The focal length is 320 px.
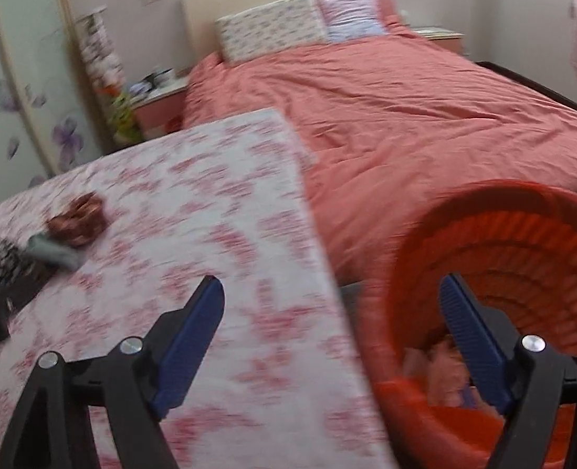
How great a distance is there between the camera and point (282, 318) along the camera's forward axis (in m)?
0.22

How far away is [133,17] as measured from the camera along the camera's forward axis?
67.57 inches

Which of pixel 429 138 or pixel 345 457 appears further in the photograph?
pixel 429 138

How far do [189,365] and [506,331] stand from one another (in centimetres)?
9.3

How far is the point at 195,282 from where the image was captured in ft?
0.84

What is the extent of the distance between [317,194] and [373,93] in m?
0.67

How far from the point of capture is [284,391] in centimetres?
17.9

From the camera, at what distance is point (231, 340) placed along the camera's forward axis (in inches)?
8.35

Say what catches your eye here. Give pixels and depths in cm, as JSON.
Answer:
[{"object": "coral duvet", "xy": [414, 117], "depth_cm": 92.9}, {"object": "basket", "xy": [572, 254], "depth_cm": 24.6}]

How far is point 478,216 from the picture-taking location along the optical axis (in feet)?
0.95

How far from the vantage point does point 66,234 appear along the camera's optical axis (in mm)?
303

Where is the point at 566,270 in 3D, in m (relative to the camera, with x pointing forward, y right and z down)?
(0.258, 0.302, 0.051)

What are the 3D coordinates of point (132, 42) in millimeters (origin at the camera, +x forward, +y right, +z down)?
(1841, -1190, -1319)

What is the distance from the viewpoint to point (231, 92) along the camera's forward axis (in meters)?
1.43

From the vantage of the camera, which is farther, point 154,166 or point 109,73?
point 109,73

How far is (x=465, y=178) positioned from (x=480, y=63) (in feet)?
8.89

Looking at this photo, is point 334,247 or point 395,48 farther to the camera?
point 395,48

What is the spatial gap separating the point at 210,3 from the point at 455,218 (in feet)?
7.21
